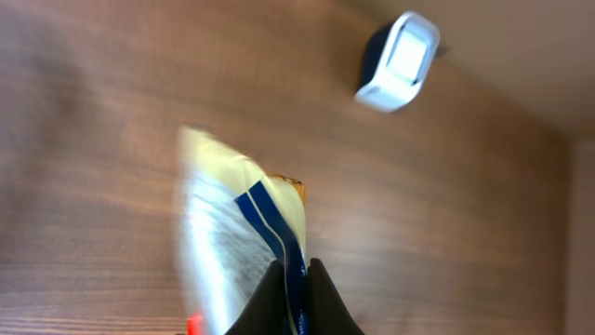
[request] Can you tell if the surface at [113, 315] is more than 200 mm away from the camera? Answer in JSON.
[reply] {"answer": true}
[request] The surface at [113, 315] from the surface at [40, 127], distance? Give it in millimeters. Answer in JSON.
[reply] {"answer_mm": 217}
[request] From where this photo was taken, how far away is the surface at [119, 149]? Give it in millimeters. Answer in JSON.
[reply] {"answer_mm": 343}
[request] How far is it from the surface at [119, 149] over to the surface at [548, 141]? Give it in millimeters. Answer in JSON.
[reply] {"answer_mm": 994}
[request] What's the camera depth reading for the surface at [138, 234]? Give it in millimeters. Answer in JSON.
[reply] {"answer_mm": 348}
[request] Give me the range from the camera to the surface at [478, 37]. Give it in millimeters. Answer in JSON.
[reply] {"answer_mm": 542}
[request] Identify whichever of the surface at [40, 127] and the surface at [548, 141] lies farther from the camera. Answer in JSON.
[reply] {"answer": "surface at [548, 141]"}
[request] i need the depth for the surface at [310, 195]
Give it in millimeters. Answer in JSON.
[reply] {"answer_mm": 455}
